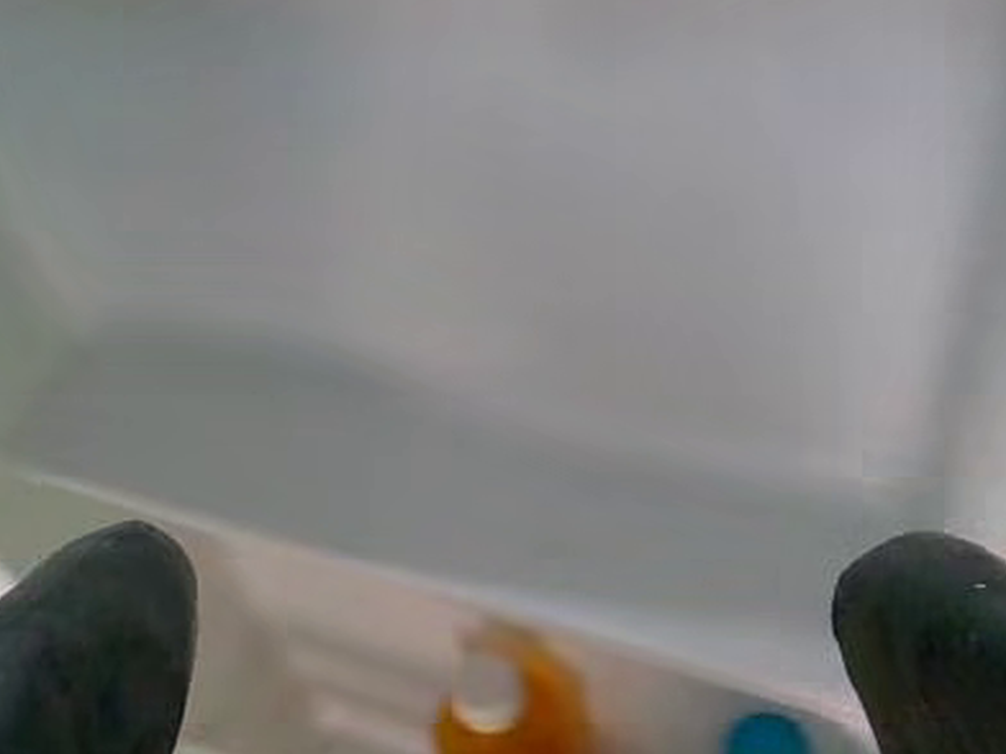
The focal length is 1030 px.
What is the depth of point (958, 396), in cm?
21.2
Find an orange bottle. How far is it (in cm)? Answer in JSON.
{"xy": [506, 742], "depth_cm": 41.5}
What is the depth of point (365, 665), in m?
0.529
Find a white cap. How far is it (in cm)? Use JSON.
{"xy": [488, 696], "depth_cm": 41.1}
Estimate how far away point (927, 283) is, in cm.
20.1
